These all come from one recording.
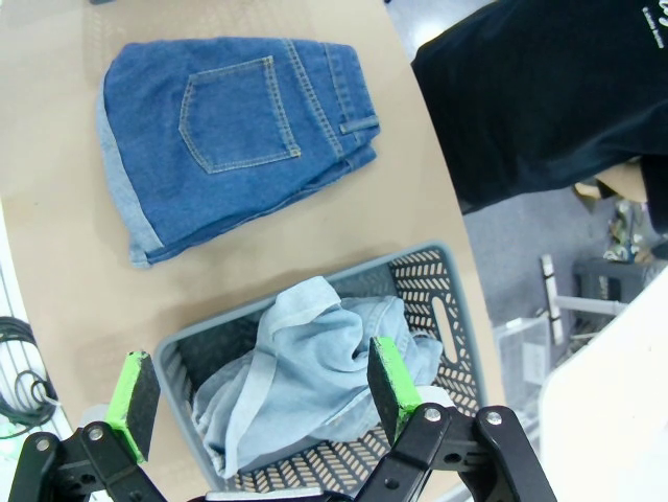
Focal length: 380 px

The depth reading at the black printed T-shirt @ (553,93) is three hundred ninety-nine millimetres.
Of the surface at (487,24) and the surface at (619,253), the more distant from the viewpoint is the surface at (619,253).
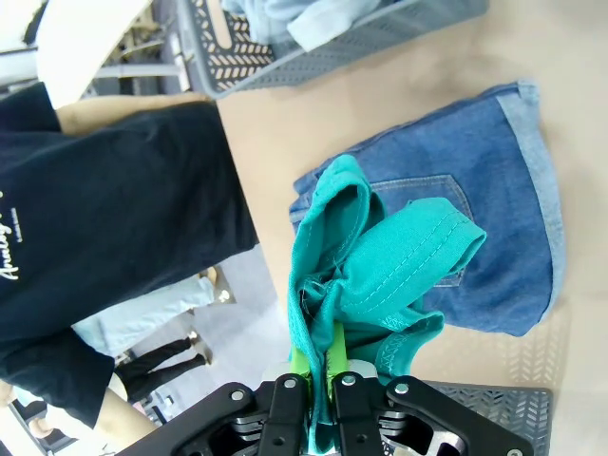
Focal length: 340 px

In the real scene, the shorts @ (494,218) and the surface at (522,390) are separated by two hundred fifty-seven millimetres, point to point.
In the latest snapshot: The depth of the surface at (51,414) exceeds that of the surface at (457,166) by one thousand four hundred eighty millimetres.
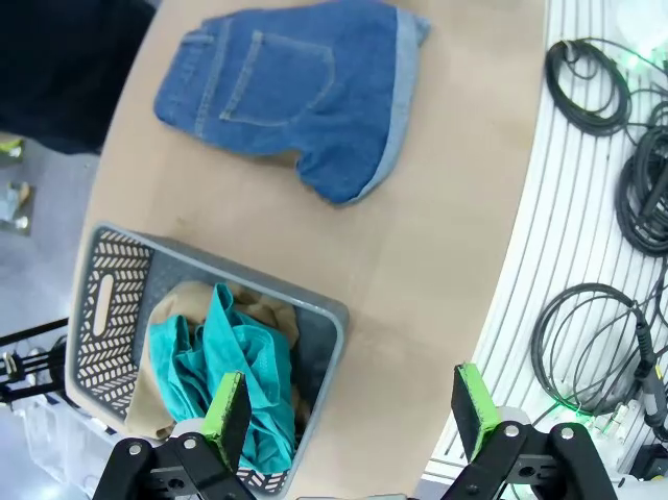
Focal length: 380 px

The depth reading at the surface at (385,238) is four hundred thirty-eight millimetres.
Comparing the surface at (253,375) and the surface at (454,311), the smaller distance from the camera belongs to the surface at (253,375).
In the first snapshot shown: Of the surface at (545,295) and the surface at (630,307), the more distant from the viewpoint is the surface at (545,295).
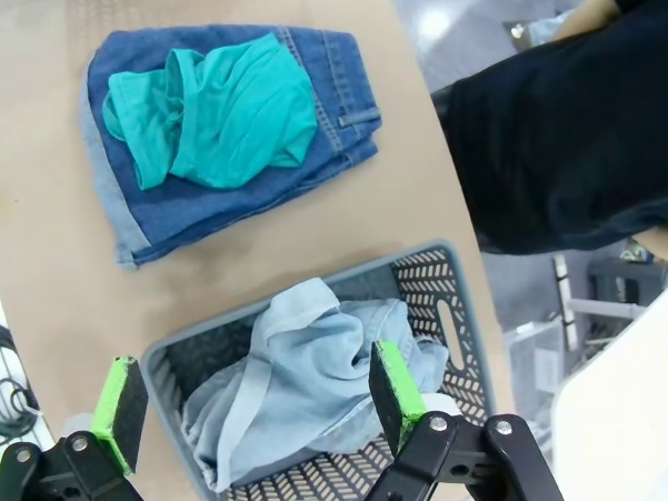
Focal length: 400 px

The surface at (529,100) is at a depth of four hundred sixty-nine millimetres.
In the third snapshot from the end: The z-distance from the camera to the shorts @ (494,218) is two hundred ninety-eight millimetres.
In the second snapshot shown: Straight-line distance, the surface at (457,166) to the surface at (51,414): two thousand eight hundred seventy-four millimetres.
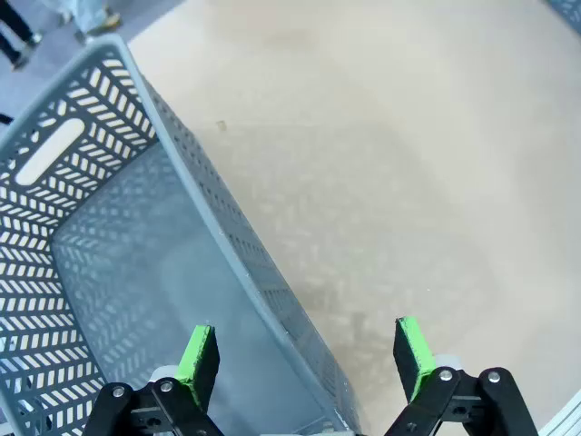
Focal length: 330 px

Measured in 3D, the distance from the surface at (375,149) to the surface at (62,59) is two thousand one hundred twenty-nine millimetres.
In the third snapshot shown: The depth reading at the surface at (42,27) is three hundred forty-three millimetres.
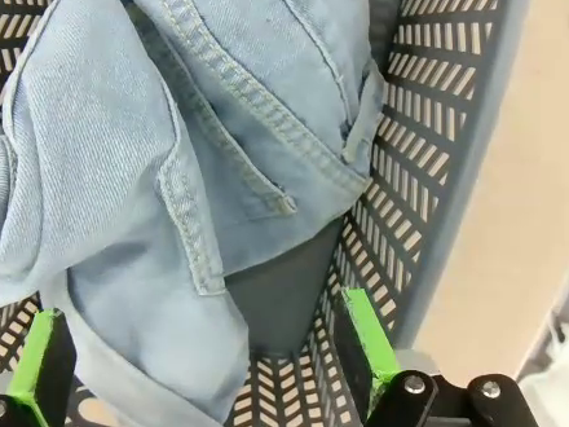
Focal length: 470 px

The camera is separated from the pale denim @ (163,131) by one hundred sixty-eight millimetres.
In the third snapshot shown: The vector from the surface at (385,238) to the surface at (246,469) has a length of three hundred nine millimetres.
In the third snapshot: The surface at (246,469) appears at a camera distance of three hundred sixty-two millimetres.
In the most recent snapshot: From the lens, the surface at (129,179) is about one hundred sixty-two millimetres away.
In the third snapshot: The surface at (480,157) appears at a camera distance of four hundred nineteen millimetres.
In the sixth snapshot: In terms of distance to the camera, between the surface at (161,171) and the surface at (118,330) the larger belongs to the surface at (118,330).
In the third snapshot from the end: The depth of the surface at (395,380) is one hundred twenty-three millimetres.
